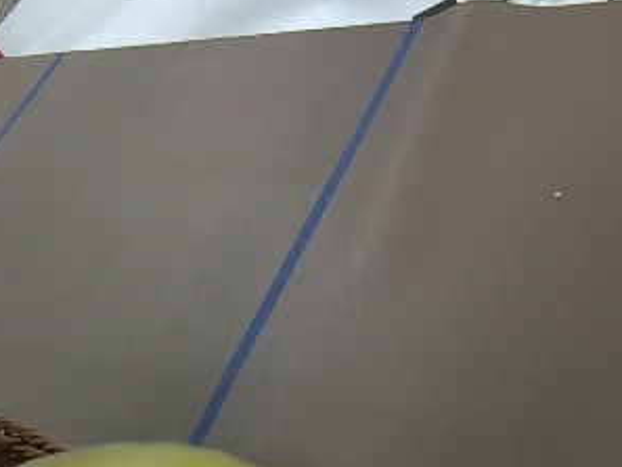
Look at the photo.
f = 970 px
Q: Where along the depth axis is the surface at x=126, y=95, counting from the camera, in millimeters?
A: 846 mm.
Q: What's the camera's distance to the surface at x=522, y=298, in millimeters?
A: 507 mm.
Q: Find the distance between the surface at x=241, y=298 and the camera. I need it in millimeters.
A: 607 mm.
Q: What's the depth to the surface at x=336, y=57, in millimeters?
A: 738 mm.
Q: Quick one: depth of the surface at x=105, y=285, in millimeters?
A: 681 mm.
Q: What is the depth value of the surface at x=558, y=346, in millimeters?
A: 478 mm.
